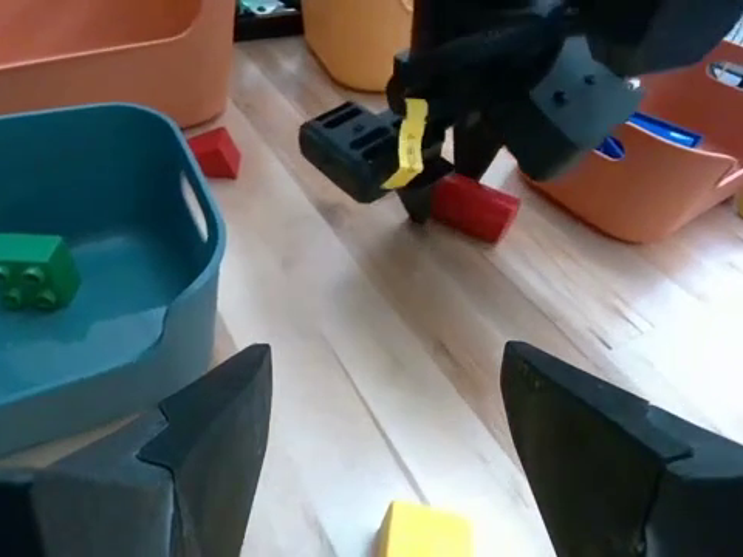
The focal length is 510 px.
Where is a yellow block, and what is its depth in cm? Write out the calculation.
Pixel: (421, 531)
Opposite edges: (380, 528), (474, 528)
Size in the image = 474 - 380 = 94 px
True size ≈ 3.2 cm
Depth = focal length * true size / size in the image = 510 * 3.2 / 94 = 17.4 cm
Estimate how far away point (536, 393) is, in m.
0.091
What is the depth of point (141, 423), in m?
0.071
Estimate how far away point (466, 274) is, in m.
0.307
